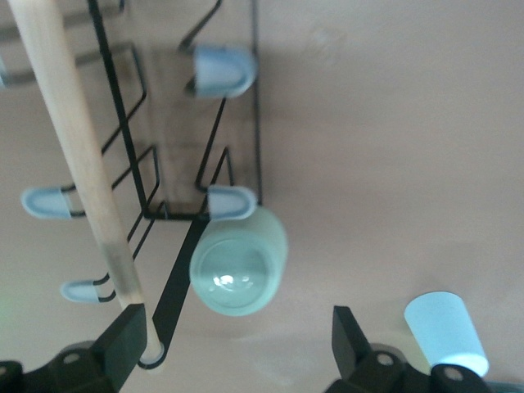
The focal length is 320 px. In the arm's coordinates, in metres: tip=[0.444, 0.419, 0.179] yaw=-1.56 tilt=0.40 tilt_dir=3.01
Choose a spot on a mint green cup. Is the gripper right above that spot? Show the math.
Mint green cup: at (239, 262)
Going straight down, the gripper lands at: (249, 260)
Gap right in the picture ≈ -0.007 m
Gap up in the picture ≈ -0.002 m
Picture right, in the arm's axes = (cos(yaw), sin(yaw)) = (cos(-1.56), sin(-1.56)) = (0.011, -1.000)
Picture up, in the arm's axes = (-sin(yaw), cos(yaw)) = (1.000, 0.011)
Move = gap right × picture right + gap up × picture up = -0.007 × (0.011, -1.000) + (-0.002) × (1.000, 0.011) = (-0.002, 0.007) m
Goal = tip + move = (0.444, 0.419) + (-0.002, 0.007) = (0.442, 0.426) m
Distance to move = √((-0.002)² + 0.007²) = 0.007 m
Lined up (within 0.02 m)? 0.007 < 0.02, so yes
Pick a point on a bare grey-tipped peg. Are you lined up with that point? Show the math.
Bare grey-tipped peg: at (232, 202)
Going straight down, the gripper lands at: (249, 260)
Gap right in the picture ≈ -0.007 m
Gap up in the picture ≈ 0.048 m
Picture right, in the arm's axes = (cos(yaw), sin(yaw)) = (cos(-1.56), sin(-1.56)) = (0.011, -1.000)
Picture up, in the arm's axes = (-sin(yaw), cos(yaw)) = (1.000, 0.011)
Move = gap right × picture right + gap up × picture up = -0.007 × (0.011, -1.000) + 0.048 × (1.000, 0.011) = (0.048, 0.008) m
Goal = tip + move = (0.444, 0.419) + (0.048, 0.008) = (0.492, 0.427) m
Distance to move = √(0.048² + 0.008²) = 0.049 m
Lined up (within 0.02 m)? 0.049 ≥ 0.02, so no
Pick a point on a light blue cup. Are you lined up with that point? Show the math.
Light blue cup: at (446, 334)
Going straight down, the gripper lands at: (249, 260)
Gap right in the picture ≈ 0.216 m
Gap up in the picture ≈ -0.188 m
Picture right, in the arm's axes = (cos(yaw), sin(yaw)) = (cos(-1.56), sin(-1.56)) = (0.011, -1.000)
Picture up, in the arm's axes = (-sin(yaw), cos(yaw)) = (1.000, 0.011)
Move = gap right × picture right + gap up × picture up = 0.216 × (0.011, -1.000) + (-0.188) × (1.000, 0.011) = (-0.186, -0.218) m
Goal = tip + move = (0.444, 0.419) + (-0.186, -0.218) = (0.258, 0.201) m
Distance to move = √((-0.186)² + (-0.218)²) = 0.287 m
Lined up (within 0.02 m)? 0.287 ≥ 0.02, so no
